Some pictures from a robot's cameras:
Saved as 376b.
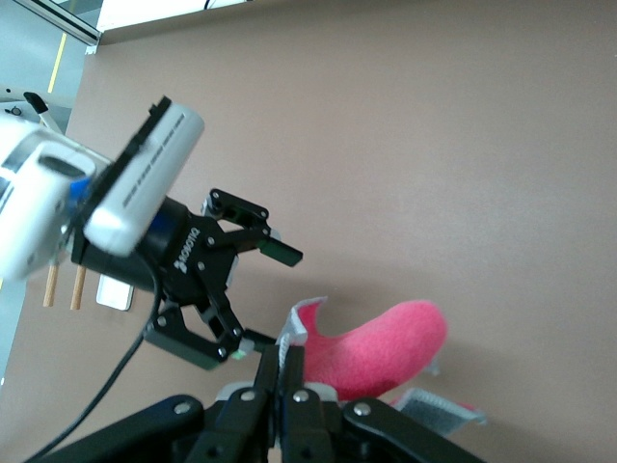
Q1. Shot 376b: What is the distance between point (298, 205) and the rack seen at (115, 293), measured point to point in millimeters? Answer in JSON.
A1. {"answer_mm": 453}

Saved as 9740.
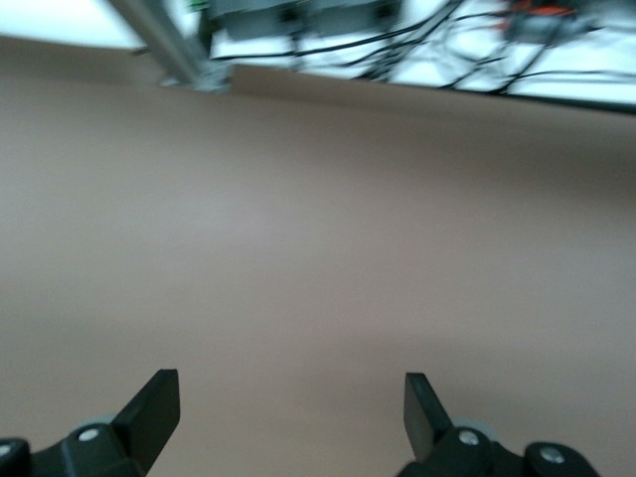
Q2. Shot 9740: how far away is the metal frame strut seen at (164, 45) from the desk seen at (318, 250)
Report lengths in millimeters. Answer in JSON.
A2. {"answer_mm": 290}

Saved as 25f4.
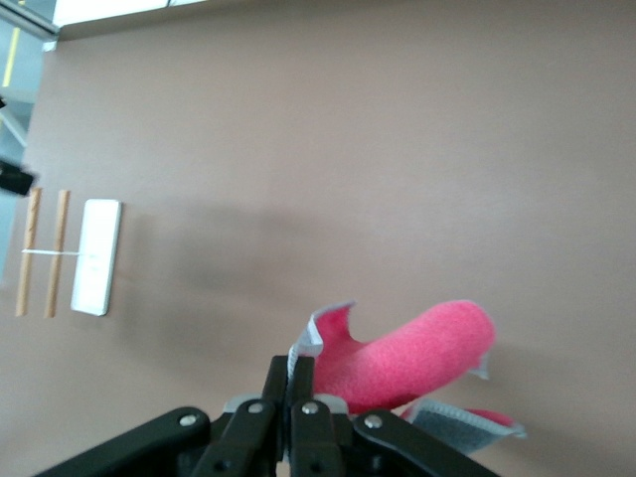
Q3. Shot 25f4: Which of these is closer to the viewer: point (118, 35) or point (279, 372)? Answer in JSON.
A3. {"answer": "point (279, 372)"}

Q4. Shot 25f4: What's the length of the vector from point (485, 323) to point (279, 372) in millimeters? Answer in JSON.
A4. {"answer_mm": 118}

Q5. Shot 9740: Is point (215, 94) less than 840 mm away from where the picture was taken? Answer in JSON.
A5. {"answer": true}

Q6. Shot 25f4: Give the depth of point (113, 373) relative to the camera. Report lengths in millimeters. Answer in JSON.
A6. {"answer_mm": 752}

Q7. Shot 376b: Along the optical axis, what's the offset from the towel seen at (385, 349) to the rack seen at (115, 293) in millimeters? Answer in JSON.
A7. {"answer_mm": 573}

